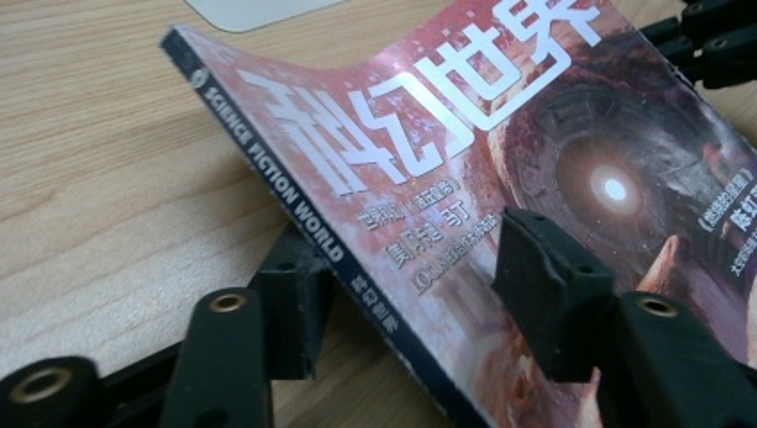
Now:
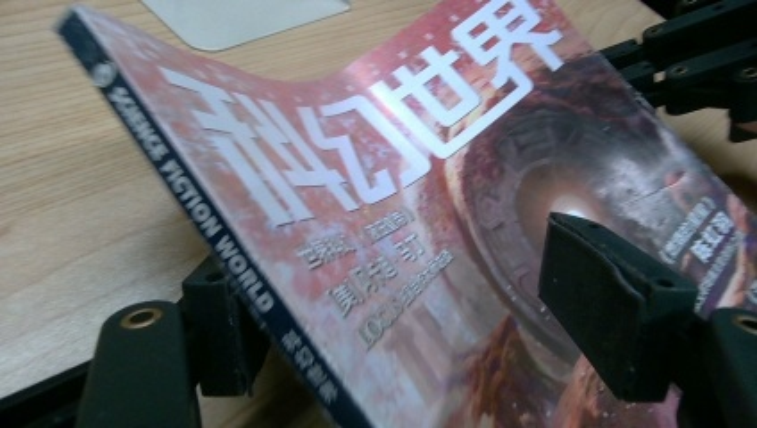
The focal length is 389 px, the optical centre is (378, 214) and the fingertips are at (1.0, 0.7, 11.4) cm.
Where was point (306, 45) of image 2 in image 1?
[327, 27]
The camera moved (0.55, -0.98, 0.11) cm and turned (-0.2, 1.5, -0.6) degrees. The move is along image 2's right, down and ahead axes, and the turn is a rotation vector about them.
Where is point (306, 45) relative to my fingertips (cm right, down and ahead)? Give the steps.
In image 1: (327, 27)
Lens distortion: small
With the camera's turn undone = (327, 27) rotated by (0.2, -1.5, 0.6) degrees = (318, 24)
Shift in y = 24 - 45 = -21 px
Pixels from centre = 24 - 214 = -190 px
Depth = (focal length * move down - pixels from centre * move ahead) / shift = (389 * (-0.98) - (-190) * 0.11) / (-21) = (-381.22 - (-20.9)) / (-21) = -360.32 / (-21) = 17.2 cm
Right of the camera = (x - centre x) * depth / focal length = (306 - 378) * 17.2 / 389 = -3.2 cm
Down from the camera = (y - centre y) * depth / focal length = (45 - 214) * 17.2 / 389 = -7.5 cm
Offset = (right, down, depth) - fingertips = (-3.2, -7.5, 17.2) - (1.0, 0.7, 11.4) = (-4.2, -8.2, 5.8) cm
If I closed now, would that point be between the fingertips? no
